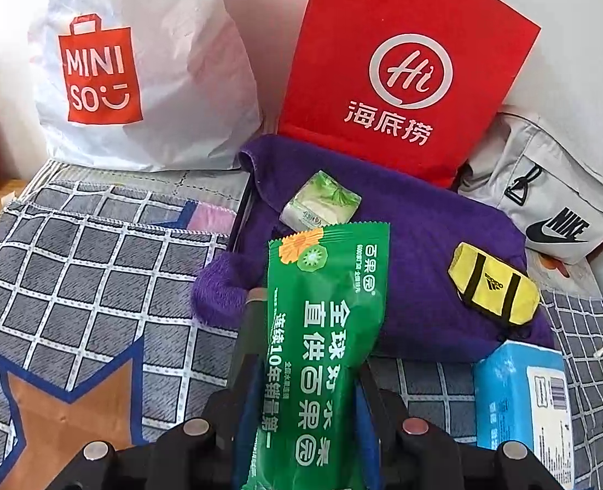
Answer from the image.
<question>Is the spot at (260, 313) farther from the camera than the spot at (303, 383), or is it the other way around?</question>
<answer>The spot at (260, 313).</answer>
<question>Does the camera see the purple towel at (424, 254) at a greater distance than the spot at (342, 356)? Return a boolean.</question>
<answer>True</answer>
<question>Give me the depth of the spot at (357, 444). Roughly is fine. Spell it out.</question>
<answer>Eighty-five millimetres.</answer>
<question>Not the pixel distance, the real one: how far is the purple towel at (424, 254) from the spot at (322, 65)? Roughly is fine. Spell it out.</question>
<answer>Two hundred twenty-three millimetres.</answer>
